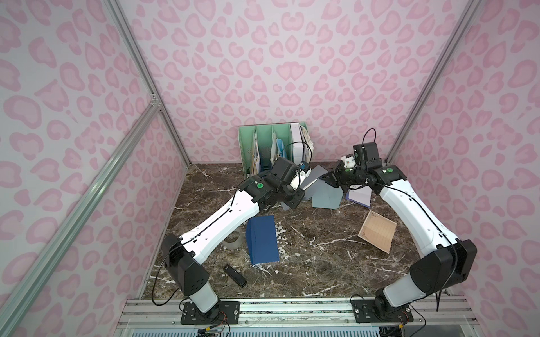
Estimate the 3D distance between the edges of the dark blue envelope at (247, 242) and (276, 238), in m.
0.13
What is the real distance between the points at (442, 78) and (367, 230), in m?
0.71
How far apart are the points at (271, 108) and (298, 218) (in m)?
0.55
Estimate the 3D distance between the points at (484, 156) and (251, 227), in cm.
91.1
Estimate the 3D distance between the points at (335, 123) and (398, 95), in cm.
29.9
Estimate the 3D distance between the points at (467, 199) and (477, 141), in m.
0.21
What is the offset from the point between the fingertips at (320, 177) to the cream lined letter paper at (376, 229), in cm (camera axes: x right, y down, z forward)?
28.9, 23.5, 16.5
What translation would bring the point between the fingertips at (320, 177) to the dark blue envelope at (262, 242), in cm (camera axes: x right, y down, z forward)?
-22.7, 28.3, 13.0
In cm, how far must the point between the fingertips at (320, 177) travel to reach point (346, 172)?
12.7
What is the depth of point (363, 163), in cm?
62.4
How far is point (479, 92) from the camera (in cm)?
71.4
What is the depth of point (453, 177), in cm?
83.3
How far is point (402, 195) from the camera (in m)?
0.51
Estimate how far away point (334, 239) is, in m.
0.93
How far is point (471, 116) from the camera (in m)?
0.75
